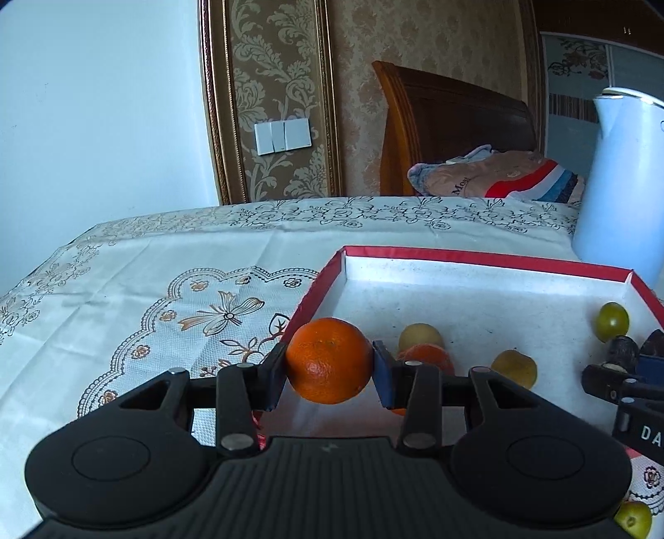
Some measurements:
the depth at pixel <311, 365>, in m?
0.128 m.

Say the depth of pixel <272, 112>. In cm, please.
Approximately 78.2 cm.

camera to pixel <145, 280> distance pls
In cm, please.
That's 32.9 cm.

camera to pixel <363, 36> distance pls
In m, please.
Around 0.900 m.

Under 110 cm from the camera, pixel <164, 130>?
yes

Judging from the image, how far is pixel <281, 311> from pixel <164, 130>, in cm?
That's roughly 69.9 cm.

